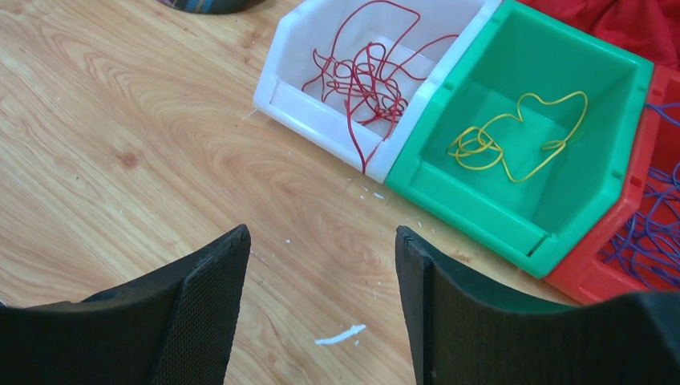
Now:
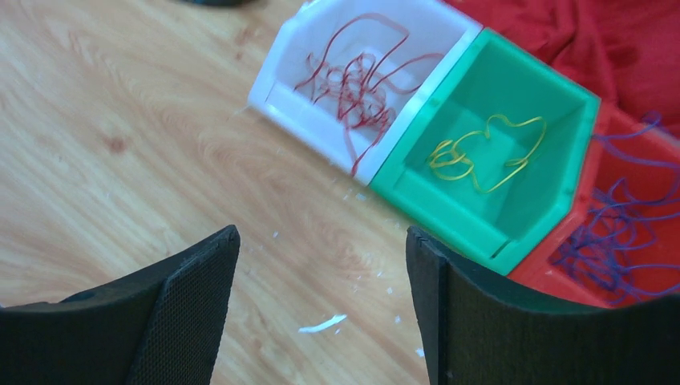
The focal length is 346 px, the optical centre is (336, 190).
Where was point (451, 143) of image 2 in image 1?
[475, 129]
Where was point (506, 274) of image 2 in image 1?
[542, 274]
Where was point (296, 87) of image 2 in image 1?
[304, 86]
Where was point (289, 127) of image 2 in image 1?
[296, 128]
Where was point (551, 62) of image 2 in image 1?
[592, 27]
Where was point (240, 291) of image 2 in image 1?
[252, 302]
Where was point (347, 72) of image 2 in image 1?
[356, 65]
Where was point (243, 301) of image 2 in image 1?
[255, 312]
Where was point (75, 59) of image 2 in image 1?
[90, 80]
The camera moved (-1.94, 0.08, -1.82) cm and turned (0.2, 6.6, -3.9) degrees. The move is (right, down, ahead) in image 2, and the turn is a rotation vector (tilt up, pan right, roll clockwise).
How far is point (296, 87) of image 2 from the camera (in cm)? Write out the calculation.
In image 1: (304, 86)
Lens distortion: small
Corrected for the turn = (304, 86) rotated by (-0.2, -6.6, 3.9) degrees = (271, 82)
Shift in x = 271 - 296 = -25 px
Pixels from centre = 271 - 336 = -65 px
Depth = (focal length · move right - pixels from centre · move ahead) / shift = (346 · (-1.94) - (-65) · (-1.82)) / (-25) = (-671.24 - 118.3) / (-25) = -789.54 / (-25) = 31.6 cm
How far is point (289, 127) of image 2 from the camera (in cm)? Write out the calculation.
In image 1: (296, 128)
Lens distortion: small
Corrected for the turn = (296, 128) rotated by (-0.2, -6.6, 3.9) degrees = (259, 124)
Shift in x = 259 - 289 = -30 px
Pixels from centre = 259 - 336 = -77 px
Depth = (focal length · move right - pixels from centre · move ahead) / shift = (346 · (-1.94) - (-77) · (-1.82)) / (-30) = (-671.24 - 140.14) / (-30) = -811.38 / (-30) = 27.0 cm
